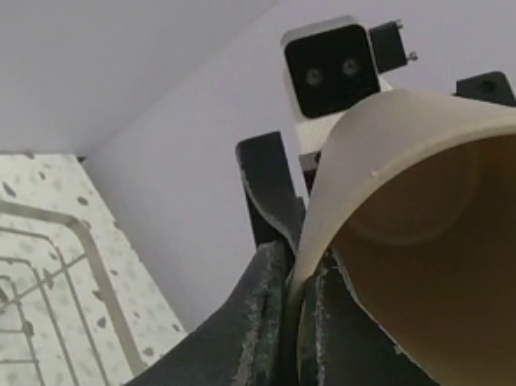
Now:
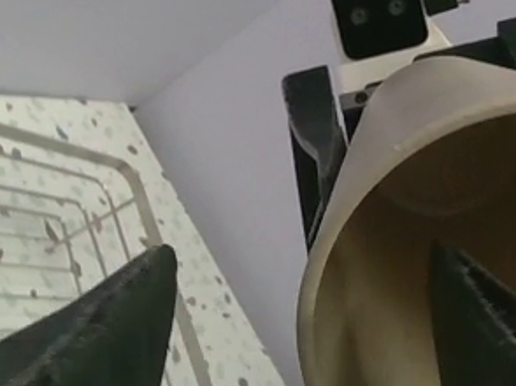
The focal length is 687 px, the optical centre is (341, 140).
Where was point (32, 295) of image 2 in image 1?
out of view
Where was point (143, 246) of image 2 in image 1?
[96, 299]
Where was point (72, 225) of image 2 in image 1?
[23, 284]
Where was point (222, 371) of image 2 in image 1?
out of view
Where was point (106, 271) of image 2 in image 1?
[58, 327]
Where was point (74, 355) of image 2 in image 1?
on the gripper
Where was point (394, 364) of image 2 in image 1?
out of view
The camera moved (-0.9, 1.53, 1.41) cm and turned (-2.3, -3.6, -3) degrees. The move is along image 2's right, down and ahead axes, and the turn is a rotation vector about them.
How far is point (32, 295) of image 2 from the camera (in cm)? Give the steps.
Same point in image 1: out of view, so can't triangulate
Depth ~ 61.1 cm
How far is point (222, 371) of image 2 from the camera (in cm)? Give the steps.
Same point in image 1: out of view, so can't triangulate
Depth ~ 79.2 cm
